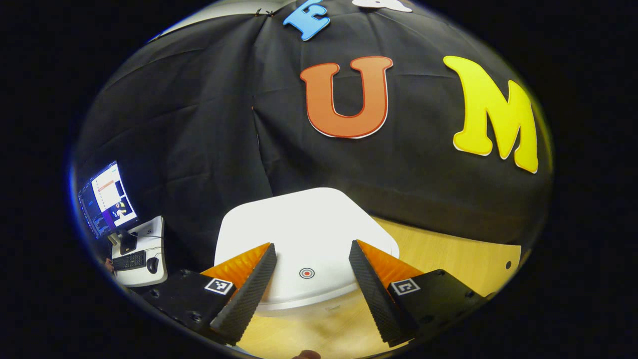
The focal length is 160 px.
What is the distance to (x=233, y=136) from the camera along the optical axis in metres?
0.613

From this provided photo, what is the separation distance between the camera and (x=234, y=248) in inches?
6.12

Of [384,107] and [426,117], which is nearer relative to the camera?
[426,117]

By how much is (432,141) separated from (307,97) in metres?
0.405

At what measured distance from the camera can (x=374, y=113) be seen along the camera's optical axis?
14.36 inches

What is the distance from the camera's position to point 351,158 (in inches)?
18.05

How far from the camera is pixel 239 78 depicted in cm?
52.8

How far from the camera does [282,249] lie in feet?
0.533

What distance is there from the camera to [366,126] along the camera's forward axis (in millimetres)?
391

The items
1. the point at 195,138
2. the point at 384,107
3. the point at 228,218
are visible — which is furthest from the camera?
the point at 195,138

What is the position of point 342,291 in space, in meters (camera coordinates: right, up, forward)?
(0.022, -0.121, 0.118)

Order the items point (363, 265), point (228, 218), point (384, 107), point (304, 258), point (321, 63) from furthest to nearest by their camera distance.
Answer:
point (321, 63), point (384, 107), point (228, 218), point (304, 258), point (363, 265)

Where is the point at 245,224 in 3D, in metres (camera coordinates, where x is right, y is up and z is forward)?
(-0.104, -0.072, 0.202)

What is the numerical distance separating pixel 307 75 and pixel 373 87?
0.244 metres

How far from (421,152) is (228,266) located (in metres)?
0.421

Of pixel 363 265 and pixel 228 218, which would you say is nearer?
pixel 363 265

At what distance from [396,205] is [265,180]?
58.3cm

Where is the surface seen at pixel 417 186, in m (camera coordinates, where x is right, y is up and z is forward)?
(0.257, -0.020, 0.363)

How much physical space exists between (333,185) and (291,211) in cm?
33.3

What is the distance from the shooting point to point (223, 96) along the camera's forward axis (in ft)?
1.718

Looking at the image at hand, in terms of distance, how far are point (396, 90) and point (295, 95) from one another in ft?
1.155

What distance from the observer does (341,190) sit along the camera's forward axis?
540 millimetres

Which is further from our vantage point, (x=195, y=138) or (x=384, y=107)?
(x=195, y=138)
